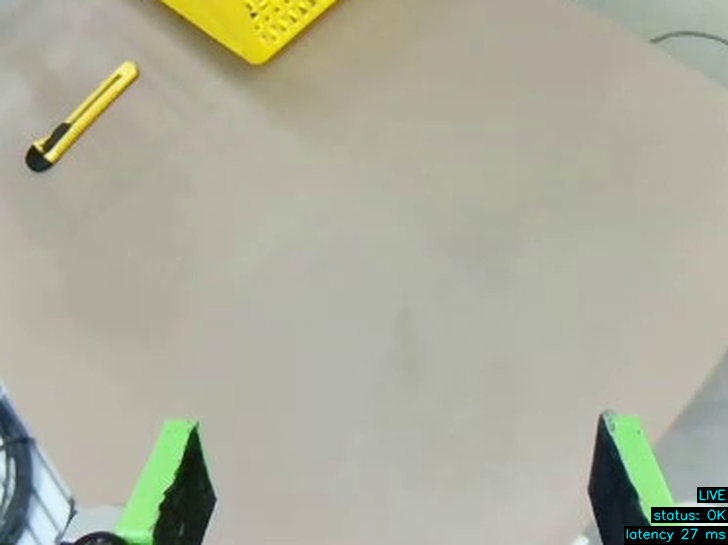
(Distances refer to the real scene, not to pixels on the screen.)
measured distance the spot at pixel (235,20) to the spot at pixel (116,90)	6.7 in
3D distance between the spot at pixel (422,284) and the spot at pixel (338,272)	2.5 in
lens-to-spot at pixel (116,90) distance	25.7 in
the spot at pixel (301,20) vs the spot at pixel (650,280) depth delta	5.4 in
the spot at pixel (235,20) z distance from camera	21.9 in
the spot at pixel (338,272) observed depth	21.0 in
